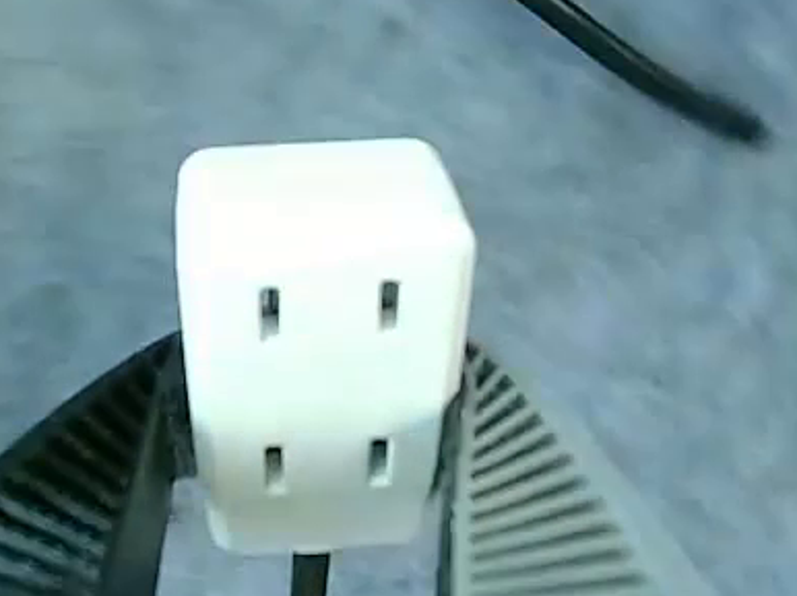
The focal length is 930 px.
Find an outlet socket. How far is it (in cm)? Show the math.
Position in the image: (325, 275)
Edge pixels: (184, 354), (465, 340)
Apparent span = √((465 - 184)² + (354 - 340)²) = 281 px
Physical span ≈ 3.4 cm
Distance from the camera = focal length × physical span / apparent span = 930 × 3.4 / 281 = 11.3 cm
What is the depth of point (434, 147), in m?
0.196
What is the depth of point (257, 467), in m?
0.124
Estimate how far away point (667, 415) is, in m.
0.208
